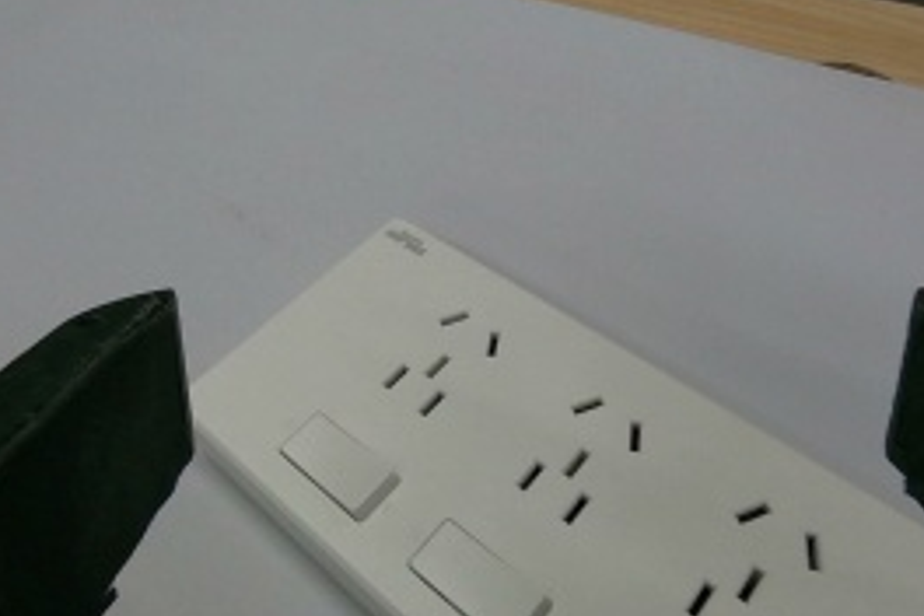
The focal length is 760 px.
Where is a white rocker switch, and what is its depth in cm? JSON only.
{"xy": [484, 589], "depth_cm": 15.8}
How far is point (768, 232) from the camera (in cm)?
25.1
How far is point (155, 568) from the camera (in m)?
0.192
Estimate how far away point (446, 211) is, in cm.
26.9
